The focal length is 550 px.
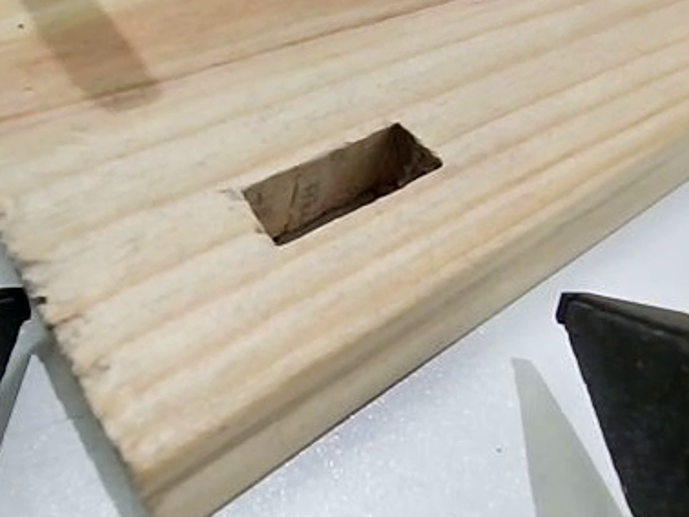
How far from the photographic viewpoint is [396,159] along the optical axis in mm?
118

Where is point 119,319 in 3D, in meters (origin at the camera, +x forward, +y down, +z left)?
(0.078, 0.009, 0.033)

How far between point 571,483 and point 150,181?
0.294ft

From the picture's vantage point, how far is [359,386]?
3.72 inches

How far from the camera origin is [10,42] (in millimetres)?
113

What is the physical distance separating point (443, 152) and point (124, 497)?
0.276 ft

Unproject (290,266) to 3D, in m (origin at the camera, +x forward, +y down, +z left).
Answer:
(0.088, 0.001, 0.009)

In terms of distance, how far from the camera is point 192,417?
71mm

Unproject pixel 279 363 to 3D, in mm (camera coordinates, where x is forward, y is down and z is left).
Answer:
(77, 15, 9)

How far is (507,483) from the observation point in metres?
0.10

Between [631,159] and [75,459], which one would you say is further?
[631,159]

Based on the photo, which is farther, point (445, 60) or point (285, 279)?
point (445, 60)

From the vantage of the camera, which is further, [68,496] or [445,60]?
[445,60]

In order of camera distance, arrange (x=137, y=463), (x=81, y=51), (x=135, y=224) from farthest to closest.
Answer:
(x=81, y=51), (x=135, y=224), (x=137, y=463)

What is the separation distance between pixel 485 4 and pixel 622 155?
0.06 meters

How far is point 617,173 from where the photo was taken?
0.379 ft

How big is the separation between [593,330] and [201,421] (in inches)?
2.31

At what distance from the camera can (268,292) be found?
0.08 m

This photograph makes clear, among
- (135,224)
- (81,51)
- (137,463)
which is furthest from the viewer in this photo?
(81,51)

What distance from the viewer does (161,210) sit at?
9.1 cm

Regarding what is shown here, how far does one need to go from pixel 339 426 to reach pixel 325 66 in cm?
7.7

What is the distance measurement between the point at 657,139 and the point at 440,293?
0.07 metres

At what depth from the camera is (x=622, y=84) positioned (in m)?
0.14
